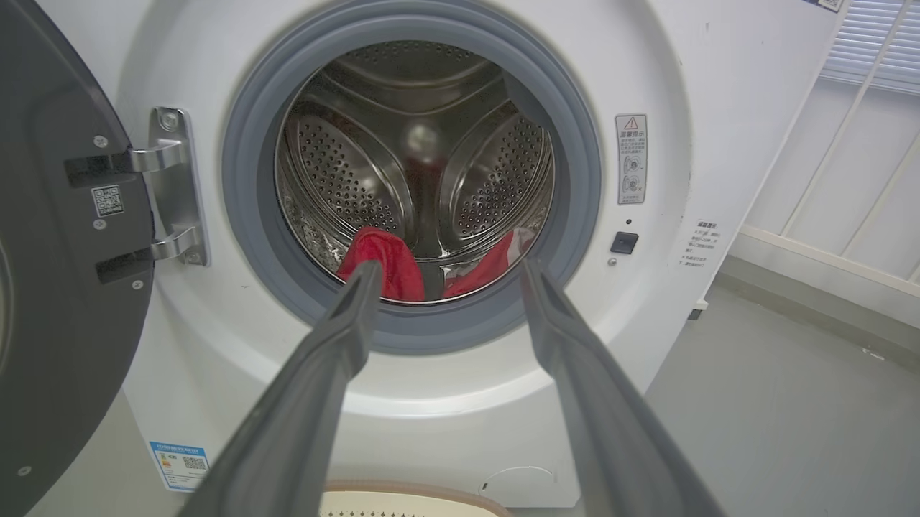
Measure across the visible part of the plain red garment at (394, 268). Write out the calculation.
Actual span: about 11.9 cm
Opposite edges: (348, 249), (421, 279)
Span in the image = sqrt((421 - 348)^2 + (279 - 249)^2) = 79 px
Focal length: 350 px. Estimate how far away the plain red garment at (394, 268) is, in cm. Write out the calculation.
Distance = focal length * actual span / span in the image = 350 * 11.9 / 79 = 52.7 cm
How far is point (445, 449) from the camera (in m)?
0.456
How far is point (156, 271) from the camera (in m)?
0.318
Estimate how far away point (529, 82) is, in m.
0.279
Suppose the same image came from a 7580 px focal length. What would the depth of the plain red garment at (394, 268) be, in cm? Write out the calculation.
Distance = focal length * actual span / span in the image = 7580 * 11.9 / 79 = 1141.8 cm
